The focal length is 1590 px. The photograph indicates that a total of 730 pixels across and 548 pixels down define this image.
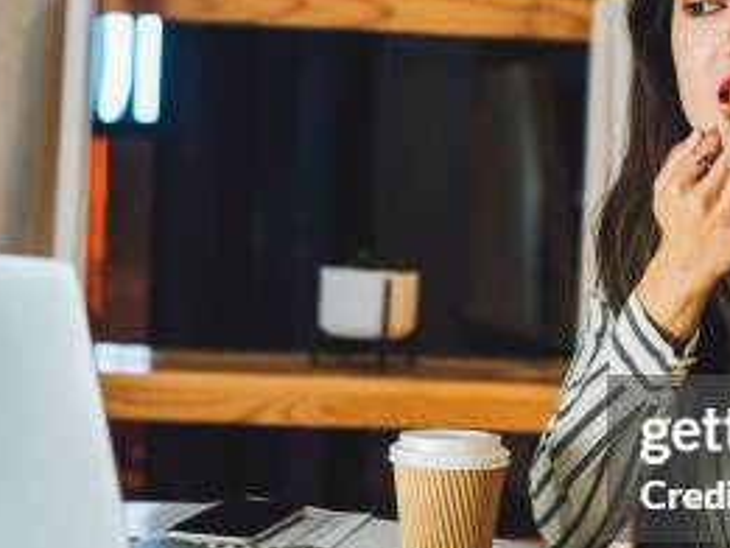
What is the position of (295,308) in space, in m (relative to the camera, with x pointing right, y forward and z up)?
(-0.14, 3.16, -0.07)

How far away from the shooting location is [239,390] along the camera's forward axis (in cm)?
237

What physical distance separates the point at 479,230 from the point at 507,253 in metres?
0.07

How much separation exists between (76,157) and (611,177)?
0.82 meters

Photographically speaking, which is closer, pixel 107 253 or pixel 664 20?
pixel 664 20

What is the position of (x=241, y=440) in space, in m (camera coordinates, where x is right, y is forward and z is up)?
(-0.25, 3.21, -0.33)

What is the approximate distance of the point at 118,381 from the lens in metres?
2.37

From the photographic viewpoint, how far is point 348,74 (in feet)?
10.3

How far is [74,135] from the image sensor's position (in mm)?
2428

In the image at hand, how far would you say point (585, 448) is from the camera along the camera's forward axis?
5.27 ft

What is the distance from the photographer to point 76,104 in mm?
2433

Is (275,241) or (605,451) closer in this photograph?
(605,451)

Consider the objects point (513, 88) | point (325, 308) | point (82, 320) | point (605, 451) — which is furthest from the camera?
point (513, 88)

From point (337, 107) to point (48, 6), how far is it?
73 cm

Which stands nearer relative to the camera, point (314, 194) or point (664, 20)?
point (664, 20)

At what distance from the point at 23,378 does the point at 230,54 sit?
7.27 ft

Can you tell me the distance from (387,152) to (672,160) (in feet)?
4.59

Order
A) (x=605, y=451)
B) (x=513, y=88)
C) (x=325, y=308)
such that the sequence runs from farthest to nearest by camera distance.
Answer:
(x=513, y=88)
(x=325, y=308)
(x=605, y=451)

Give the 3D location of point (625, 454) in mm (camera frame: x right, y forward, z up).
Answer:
(264, 1599, -183)

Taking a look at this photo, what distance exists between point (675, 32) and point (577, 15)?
0.70m

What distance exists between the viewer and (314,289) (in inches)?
124

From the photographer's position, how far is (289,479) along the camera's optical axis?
3.18 meters

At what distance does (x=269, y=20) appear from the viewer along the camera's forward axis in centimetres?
252
